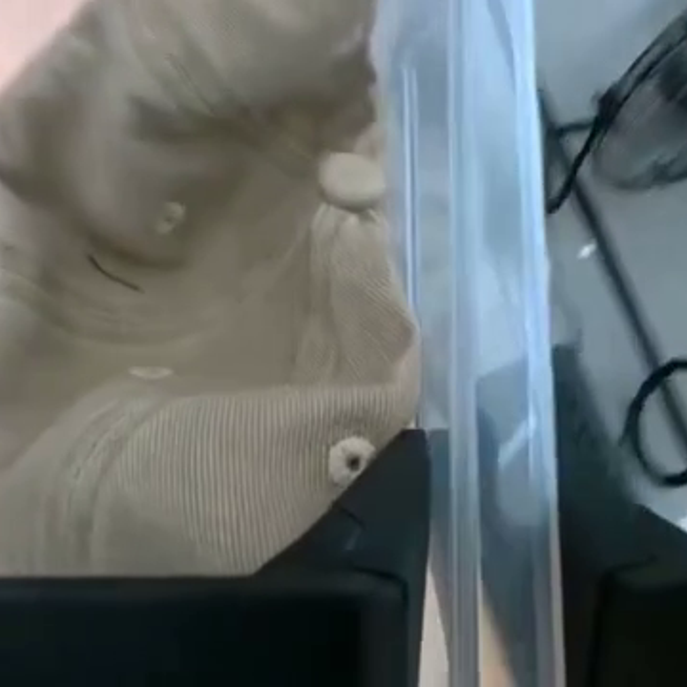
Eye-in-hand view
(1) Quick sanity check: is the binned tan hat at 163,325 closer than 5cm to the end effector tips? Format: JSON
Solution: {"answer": false}
